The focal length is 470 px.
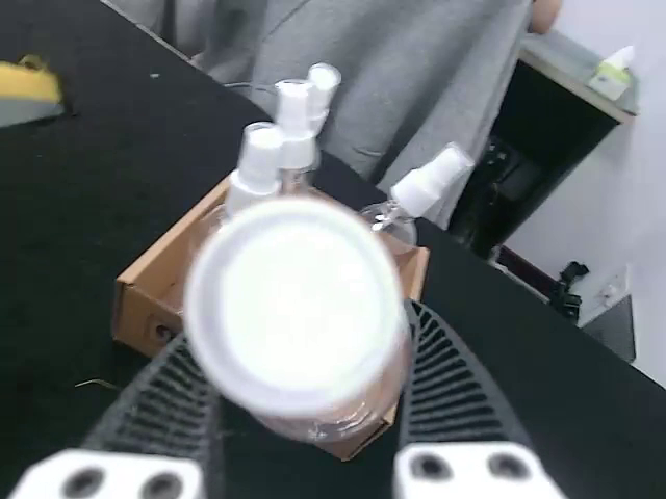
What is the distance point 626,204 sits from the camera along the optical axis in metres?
1.398

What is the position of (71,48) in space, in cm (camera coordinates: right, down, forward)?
(-26.1, -20.0, 48.3)

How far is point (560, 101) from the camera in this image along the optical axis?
136.6 centimetres

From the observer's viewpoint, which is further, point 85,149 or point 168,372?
point 85,149

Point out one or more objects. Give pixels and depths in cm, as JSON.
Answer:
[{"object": "box", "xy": [147, 296], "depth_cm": 24.2}]

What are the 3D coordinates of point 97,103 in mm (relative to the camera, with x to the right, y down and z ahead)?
(-210, -129, 433)

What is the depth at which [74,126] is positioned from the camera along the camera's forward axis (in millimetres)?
399

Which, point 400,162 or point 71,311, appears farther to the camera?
point 400,162

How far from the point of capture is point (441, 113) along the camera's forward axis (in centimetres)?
67.3

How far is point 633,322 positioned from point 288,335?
129.3 centimetres

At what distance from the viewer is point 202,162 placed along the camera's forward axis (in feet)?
1.387

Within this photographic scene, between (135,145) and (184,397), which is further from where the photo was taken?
(135,145)

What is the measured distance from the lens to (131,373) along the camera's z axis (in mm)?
258

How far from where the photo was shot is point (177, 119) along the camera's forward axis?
18.12 inches

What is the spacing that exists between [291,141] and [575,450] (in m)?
0.293

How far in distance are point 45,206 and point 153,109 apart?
17.2cm

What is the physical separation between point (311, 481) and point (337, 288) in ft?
0.642

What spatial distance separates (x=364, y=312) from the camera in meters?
0.096
